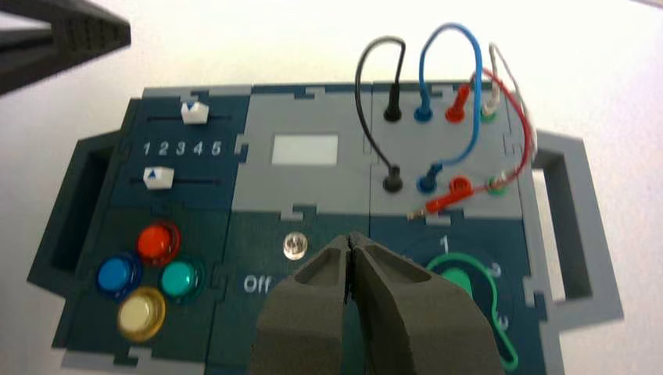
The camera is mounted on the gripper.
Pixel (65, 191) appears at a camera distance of 26 centimetres.
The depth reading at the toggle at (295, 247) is 22 centimetres.
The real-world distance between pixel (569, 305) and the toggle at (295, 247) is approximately 17 centimetres.
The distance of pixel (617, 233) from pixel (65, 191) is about 46 centimetres.
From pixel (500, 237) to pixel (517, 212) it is 2 centimetres.
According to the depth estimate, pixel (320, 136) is 25 centimetres from the camera.
